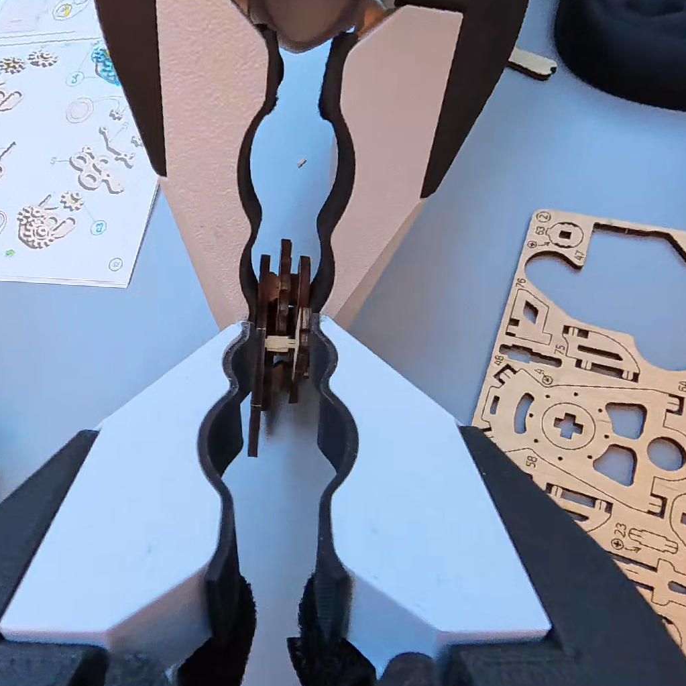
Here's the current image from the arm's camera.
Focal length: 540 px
1. I'd like to know which is nearer the camera: the grey table at 33,343 or the point at 243,66.
The point at 243,66.
2. I'd like to know which is nearer the camera: the point at 290,113 or the point at 366,316.
The point at 366,316.
3. I'd like to know which is nearer the camera: the point at 11,243 or the point at 673,254.
The point at 673,254.
4. I'd like to know which is nearer the camera: the point at 153,500 or the point at 564,455.
The point at 153,500.
